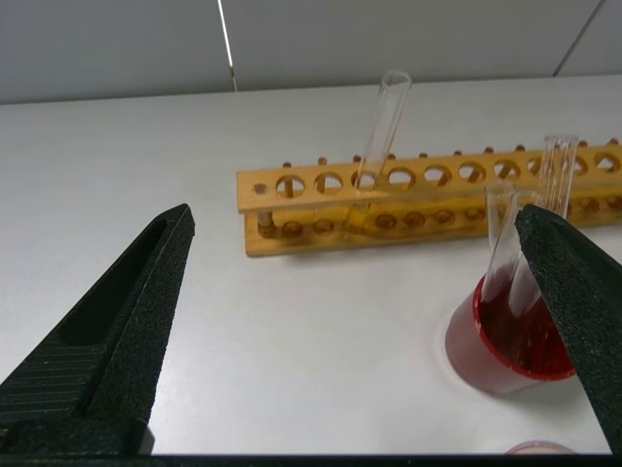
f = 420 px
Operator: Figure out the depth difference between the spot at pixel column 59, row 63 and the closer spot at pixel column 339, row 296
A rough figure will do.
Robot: 3 inches.
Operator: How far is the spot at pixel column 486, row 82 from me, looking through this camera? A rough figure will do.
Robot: 20 inches.
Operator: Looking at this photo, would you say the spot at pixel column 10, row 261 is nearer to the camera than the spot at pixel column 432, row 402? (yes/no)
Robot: No.
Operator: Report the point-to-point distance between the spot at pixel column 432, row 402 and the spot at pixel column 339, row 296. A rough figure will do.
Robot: 5 inches.
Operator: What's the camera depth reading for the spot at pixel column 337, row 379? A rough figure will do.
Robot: 13 inches.
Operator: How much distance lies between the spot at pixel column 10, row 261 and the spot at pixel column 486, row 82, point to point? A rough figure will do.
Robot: 22 inches.
